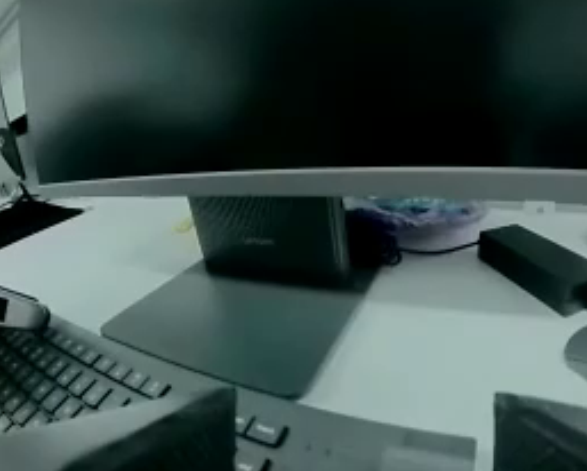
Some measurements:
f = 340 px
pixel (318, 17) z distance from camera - 16.6 cm
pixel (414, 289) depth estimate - 30.0 cm
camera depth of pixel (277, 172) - 20.9 cm
